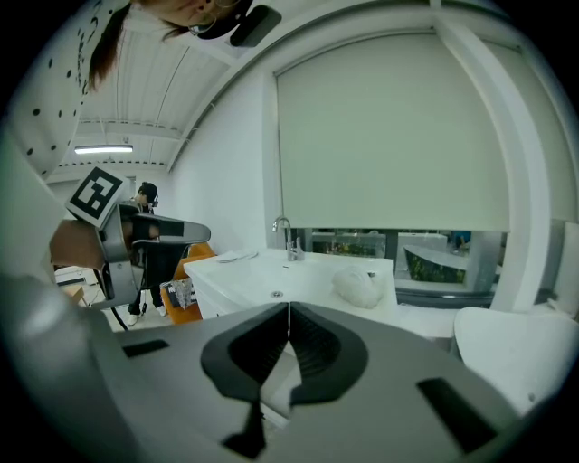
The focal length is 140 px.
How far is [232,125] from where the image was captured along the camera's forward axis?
1.061 meters

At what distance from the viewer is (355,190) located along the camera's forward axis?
0.727 meters

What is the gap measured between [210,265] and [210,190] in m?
1.050

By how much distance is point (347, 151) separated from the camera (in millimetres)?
710

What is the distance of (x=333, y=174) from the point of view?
785 mm

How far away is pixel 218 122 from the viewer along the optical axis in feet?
3.973

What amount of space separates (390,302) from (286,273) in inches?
16.72

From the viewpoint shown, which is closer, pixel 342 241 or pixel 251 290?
pixel 251 290

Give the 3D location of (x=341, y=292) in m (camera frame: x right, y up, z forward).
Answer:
(0.166, -0.191, 0.408)

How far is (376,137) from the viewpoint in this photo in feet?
1.970

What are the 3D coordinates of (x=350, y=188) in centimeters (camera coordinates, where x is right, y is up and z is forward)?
(35.3, 26.7, 74.0)

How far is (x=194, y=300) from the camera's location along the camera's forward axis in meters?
0.905

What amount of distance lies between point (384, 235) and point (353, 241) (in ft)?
1.506

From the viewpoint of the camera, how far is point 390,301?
308mm

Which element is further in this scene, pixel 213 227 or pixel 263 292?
pixel 213 227

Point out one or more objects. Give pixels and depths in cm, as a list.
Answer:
- sink basin (271,287): 47.4 cm
- white cloth (358,285): 35.9 cm

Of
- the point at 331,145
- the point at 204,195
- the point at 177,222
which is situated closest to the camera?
the point at 177,222

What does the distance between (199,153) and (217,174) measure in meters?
0.778
